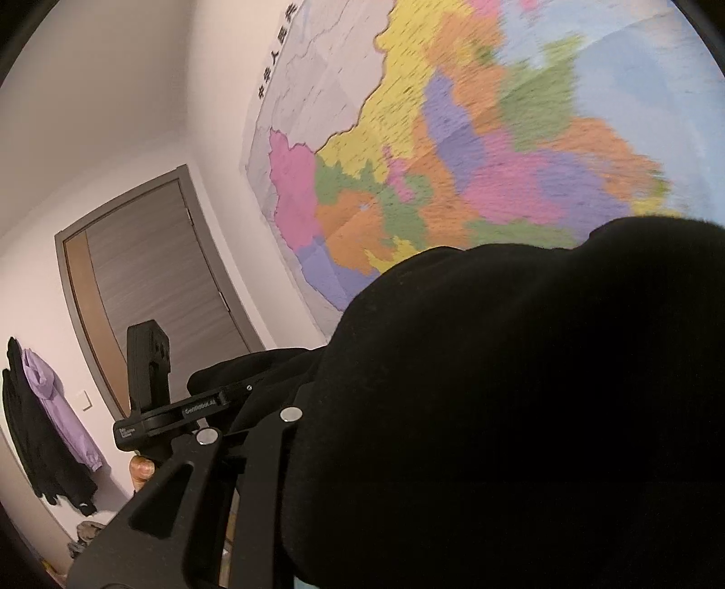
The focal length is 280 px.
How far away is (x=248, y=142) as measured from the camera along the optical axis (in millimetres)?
488

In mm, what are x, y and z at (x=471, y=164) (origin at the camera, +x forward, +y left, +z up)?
(191, -84, 106)

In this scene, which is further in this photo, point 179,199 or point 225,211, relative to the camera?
point 179,199

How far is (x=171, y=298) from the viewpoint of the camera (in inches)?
42.58

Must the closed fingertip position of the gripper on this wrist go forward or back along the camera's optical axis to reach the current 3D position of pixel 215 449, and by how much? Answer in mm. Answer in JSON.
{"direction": "back", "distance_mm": 65}

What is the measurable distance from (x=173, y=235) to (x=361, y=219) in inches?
48.81

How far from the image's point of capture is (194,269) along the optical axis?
3.775ft

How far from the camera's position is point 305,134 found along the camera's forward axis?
0.33 metres

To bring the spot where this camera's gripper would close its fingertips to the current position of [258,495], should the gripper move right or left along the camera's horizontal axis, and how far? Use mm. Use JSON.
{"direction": "left", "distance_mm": 25}

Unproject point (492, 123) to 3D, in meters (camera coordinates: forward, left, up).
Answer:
(0.158, -0.093, 0.127)

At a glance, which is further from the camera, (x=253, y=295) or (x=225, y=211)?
(x=253, y=295)

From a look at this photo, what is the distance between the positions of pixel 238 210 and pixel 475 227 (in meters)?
0.76

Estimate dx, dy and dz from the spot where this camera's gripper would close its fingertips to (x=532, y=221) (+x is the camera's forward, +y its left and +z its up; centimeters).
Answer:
(4.5, -12.3, 9.3)

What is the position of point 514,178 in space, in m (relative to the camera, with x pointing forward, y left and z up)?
(0.169, -0.109, 0.087)

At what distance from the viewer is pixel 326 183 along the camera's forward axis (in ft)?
1.16

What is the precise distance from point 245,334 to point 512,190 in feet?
4.17

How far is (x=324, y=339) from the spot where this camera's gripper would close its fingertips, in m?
0.54

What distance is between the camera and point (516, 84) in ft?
0.41

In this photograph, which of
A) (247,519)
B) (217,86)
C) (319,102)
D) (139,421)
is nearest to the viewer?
(247,519)

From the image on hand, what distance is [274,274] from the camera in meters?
0.74

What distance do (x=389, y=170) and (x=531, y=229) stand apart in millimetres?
151

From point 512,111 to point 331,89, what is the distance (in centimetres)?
21.2

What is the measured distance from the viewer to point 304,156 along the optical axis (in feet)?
1.19

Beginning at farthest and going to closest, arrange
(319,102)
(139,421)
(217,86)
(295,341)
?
(295,341), (217,86), (319,102), (139,421)

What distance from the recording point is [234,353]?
119.2 cm

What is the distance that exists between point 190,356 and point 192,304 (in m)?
0.24

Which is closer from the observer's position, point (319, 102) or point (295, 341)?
point (319, 102)
